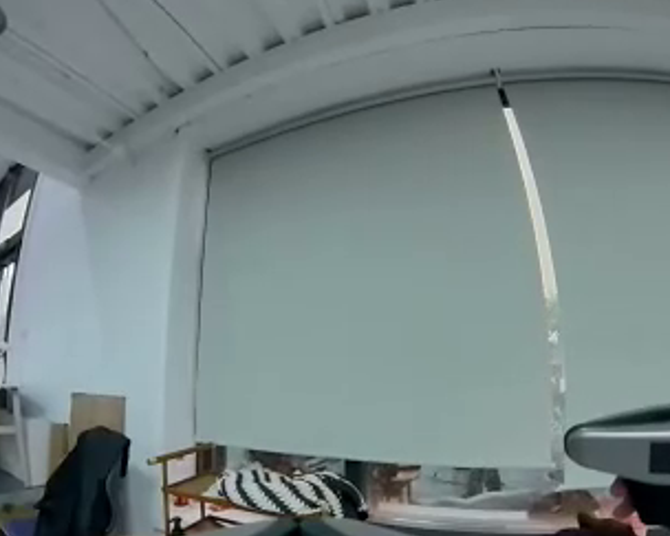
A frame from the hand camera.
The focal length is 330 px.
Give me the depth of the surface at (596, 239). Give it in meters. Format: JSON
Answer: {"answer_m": 1.257}
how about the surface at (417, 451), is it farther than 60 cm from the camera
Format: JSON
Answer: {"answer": true}
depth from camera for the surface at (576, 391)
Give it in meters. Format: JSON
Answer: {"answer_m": 1.087}
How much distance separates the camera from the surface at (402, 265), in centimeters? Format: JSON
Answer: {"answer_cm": 148.2}
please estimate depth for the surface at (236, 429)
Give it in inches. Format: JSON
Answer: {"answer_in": 57.8}
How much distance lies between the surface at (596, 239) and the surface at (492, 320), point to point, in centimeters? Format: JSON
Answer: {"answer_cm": 57.3}
